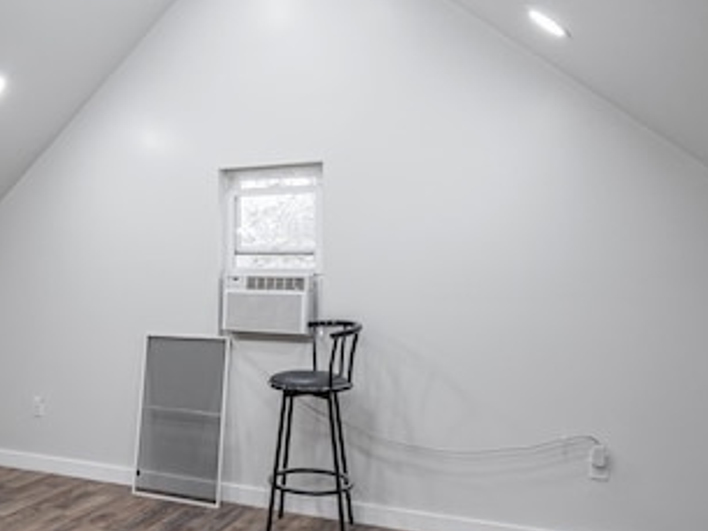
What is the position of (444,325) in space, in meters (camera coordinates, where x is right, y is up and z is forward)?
(0.41, -0.29, 3.93)

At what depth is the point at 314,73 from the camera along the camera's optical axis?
4137mm

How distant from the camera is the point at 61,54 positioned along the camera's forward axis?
399 cm

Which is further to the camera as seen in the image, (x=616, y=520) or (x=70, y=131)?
(x=70, y=131)

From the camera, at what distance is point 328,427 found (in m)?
4.09

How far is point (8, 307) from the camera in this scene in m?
4.70

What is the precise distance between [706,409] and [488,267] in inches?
41.6

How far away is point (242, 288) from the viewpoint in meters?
4.20

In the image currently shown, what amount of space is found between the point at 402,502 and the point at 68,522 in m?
1.69

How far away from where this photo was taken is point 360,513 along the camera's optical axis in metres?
4.01

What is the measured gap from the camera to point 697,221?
3641mm

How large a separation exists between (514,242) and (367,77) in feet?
3.54

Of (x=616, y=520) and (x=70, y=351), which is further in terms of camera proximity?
(x=70, y=351)

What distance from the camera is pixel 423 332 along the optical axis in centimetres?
395

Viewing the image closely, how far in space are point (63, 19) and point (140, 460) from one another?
243cm

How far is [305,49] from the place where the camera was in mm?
4152

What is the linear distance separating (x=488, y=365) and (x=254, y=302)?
1.20m

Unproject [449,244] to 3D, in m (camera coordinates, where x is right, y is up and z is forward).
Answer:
(0.43, 0.09, 3.93)

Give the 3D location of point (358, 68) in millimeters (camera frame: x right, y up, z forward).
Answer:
(3, 983, 4065)

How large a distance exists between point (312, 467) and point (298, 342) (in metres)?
0.66

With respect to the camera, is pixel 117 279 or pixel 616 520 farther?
pixel 117 279
